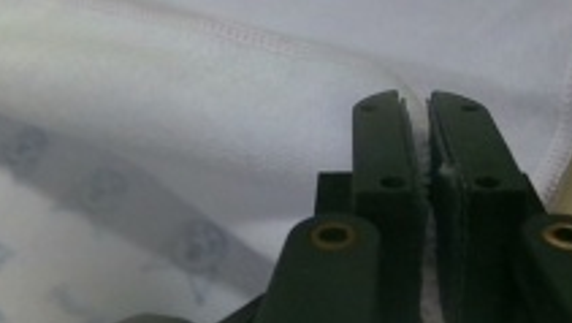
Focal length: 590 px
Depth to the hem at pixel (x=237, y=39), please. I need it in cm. 17.4 centimetres
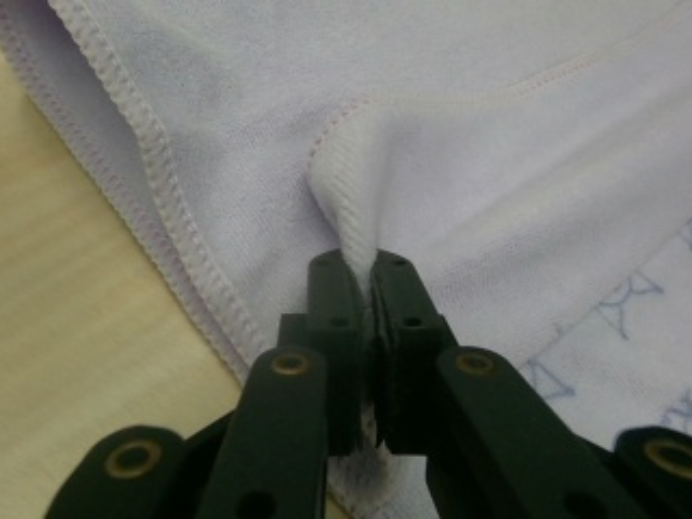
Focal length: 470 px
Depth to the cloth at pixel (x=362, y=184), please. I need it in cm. 12.6 centimetres
